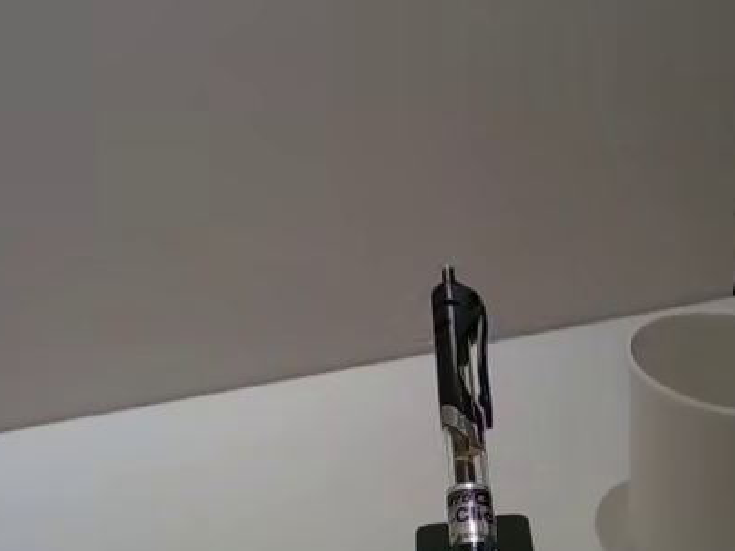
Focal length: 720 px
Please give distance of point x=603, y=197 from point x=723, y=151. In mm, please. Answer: 105
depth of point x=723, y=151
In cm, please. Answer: 52.1
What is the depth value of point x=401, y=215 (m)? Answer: 0.480
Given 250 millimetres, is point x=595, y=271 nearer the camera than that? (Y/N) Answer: N.
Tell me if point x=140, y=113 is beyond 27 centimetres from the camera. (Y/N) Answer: Y.
